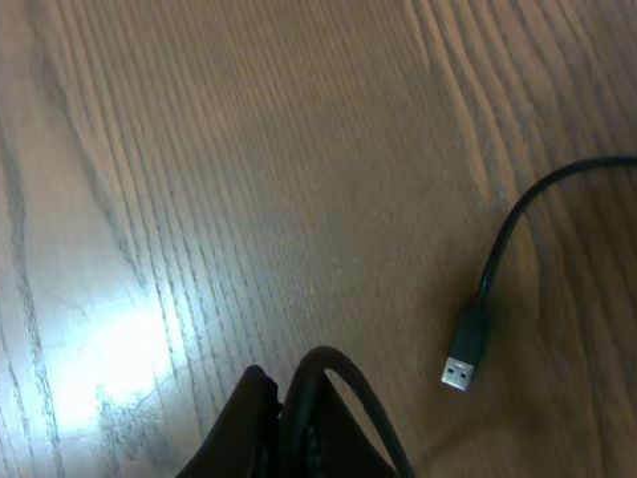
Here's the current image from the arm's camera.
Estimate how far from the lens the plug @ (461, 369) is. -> 8.5 inches
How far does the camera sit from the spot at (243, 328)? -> 8.7 inches
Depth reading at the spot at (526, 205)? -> 8.8 inches
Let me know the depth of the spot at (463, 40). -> 9.1 inches
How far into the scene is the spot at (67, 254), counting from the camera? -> 8.9 inches
